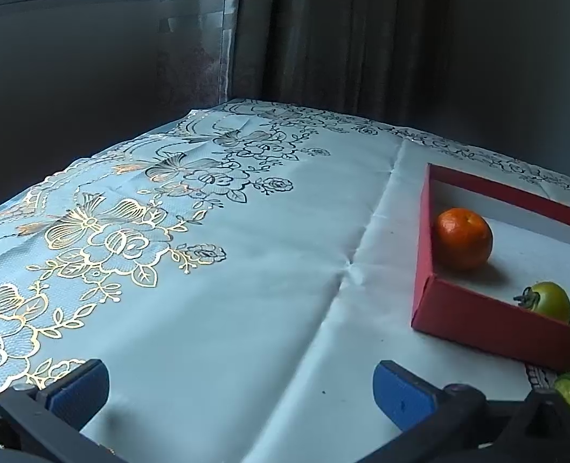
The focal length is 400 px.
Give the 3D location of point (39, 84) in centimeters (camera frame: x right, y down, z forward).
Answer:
(-43.2, -27.9, 59.3)

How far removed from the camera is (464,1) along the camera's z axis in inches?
40.94

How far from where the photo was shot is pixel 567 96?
0.922 meters

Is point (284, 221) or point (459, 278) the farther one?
point (284, 221)

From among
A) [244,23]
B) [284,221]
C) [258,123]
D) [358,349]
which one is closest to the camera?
[358,349]

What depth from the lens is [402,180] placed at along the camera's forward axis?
393mm

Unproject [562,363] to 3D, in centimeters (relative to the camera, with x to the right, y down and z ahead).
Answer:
(15.4, 6.6, 17.2)

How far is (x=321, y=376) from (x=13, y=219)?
0.253 meters

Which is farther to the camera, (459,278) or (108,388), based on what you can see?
(459,278)

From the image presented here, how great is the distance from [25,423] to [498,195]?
36.7 centimetres

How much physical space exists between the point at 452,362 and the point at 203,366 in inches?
4.86

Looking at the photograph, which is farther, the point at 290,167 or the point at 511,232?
the point at 290,167

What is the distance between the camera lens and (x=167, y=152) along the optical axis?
0.403m

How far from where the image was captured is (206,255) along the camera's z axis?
0.242 meters

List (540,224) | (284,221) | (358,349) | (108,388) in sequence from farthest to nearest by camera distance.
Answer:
(540,224) > (284,221) > (358,349) > (108,388)

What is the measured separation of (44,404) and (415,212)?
12.05 inches

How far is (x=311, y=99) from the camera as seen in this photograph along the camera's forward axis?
780 millimetres

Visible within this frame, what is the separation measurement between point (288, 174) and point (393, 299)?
0.594 feet

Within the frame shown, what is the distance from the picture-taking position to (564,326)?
16.3 cm

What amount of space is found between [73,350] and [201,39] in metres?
0.633

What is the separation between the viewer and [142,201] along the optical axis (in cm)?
29.9

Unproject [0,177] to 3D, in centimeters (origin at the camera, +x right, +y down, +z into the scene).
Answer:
(-51.5, -11.1, 60.0)

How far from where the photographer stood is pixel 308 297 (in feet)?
0.718
